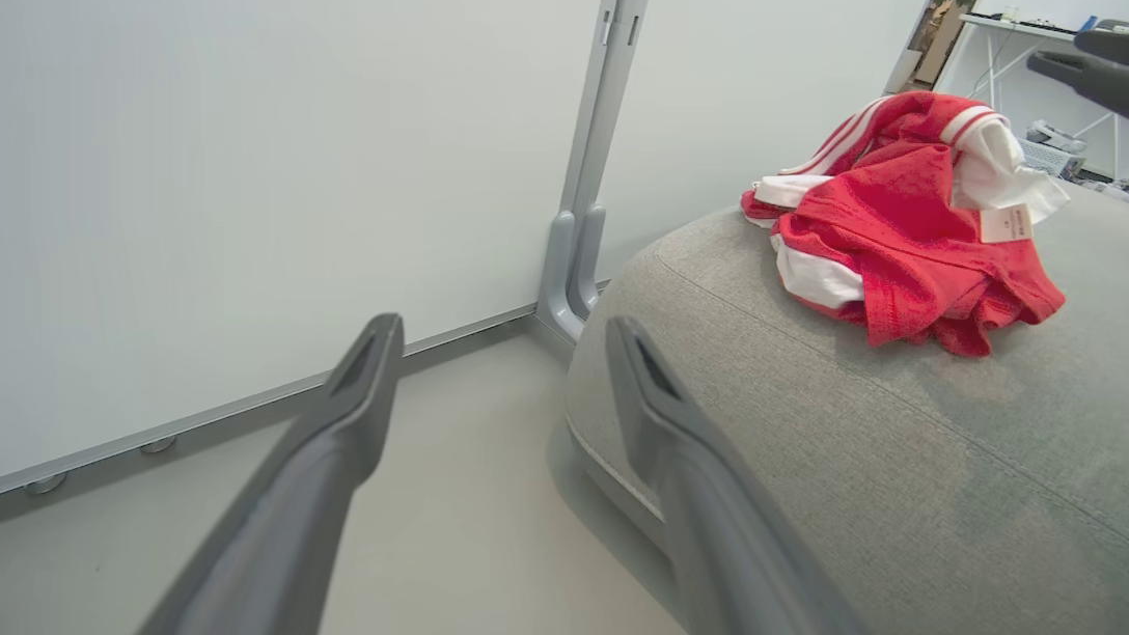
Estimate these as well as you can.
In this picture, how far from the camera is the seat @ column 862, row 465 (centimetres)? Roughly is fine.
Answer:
34 centimetres
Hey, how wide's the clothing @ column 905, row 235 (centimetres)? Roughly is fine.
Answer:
17 centimetres
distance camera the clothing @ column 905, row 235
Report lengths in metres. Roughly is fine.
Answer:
0.37 metres
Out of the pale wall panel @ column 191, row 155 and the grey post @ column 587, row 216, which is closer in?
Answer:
The pale wall panel
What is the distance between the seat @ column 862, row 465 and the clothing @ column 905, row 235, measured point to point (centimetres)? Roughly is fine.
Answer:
17 centimetres
